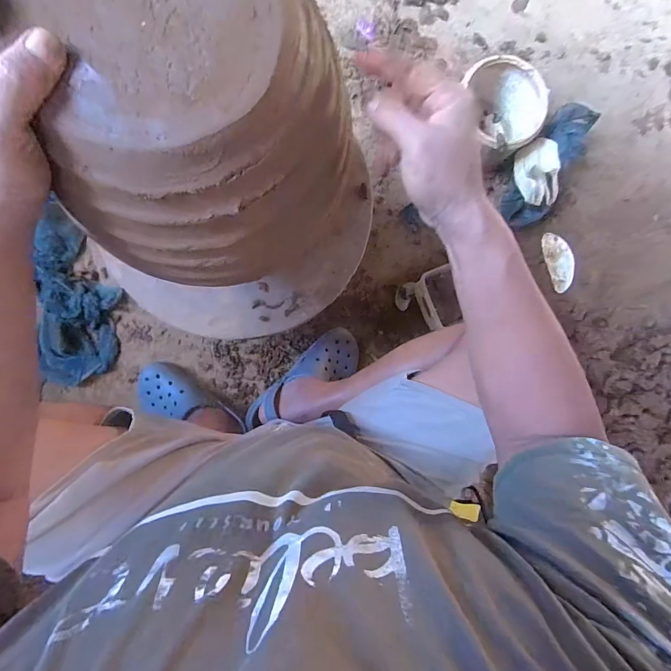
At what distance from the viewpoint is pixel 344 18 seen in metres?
0.83

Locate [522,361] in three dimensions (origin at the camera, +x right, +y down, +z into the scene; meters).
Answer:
(0.168, 0.023, 0.330)

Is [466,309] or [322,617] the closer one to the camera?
[322,617]

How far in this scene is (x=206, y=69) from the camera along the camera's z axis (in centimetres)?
22.5

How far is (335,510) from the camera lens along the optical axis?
0.28 metres

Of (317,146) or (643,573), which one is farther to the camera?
(317,146)

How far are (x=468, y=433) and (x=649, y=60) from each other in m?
1.05

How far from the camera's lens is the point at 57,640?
0.19m

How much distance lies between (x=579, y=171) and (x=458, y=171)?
782 mm

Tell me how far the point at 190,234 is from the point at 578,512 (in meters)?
0.34

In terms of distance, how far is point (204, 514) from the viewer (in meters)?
0.27

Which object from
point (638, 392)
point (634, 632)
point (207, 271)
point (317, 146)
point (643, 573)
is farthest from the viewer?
point (638, 392)

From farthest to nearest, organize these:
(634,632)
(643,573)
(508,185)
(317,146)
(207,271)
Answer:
(508,185), (207,271), (317,146), (643,573), (634,632)

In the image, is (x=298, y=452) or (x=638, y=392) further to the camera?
(x=638, y=392)

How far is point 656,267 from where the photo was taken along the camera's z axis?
33.42 inches

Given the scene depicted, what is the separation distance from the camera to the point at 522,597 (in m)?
0.20

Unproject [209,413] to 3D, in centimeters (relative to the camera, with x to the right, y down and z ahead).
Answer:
(-24.4, 15.1, 70.9)

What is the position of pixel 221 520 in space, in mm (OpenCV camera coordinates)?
(-84, 136, 269)

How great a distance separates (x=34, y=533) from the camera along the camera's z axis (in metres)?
0.38

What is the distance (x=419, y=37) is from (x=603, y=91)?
0.46 metres

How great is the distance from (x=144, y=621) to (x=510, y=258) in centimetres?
35.3

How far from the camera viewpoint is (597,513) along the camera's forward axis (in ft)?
0.80

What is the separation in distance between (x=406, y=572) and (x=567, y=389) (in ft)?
0.72
